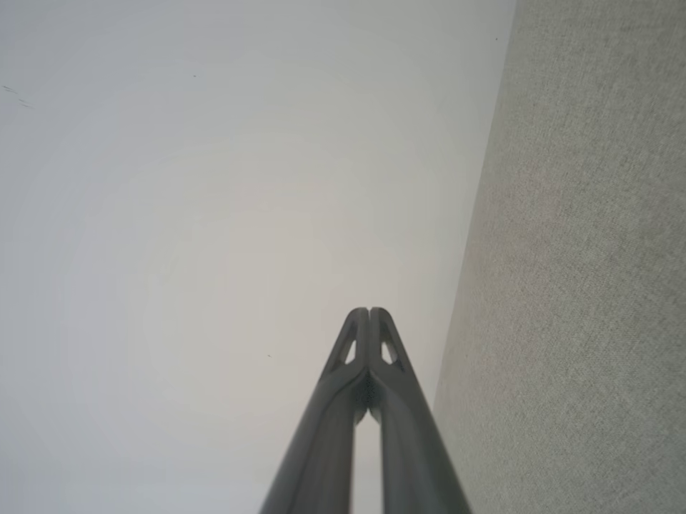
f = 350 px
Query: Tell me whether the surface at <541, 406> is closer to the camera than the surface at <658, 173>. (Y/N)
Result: N.
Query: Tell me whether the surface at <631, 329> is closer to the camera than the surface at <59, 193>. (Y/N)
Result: Y.
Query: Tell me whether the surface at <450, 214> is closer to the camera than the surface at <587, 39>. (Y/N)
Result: N.
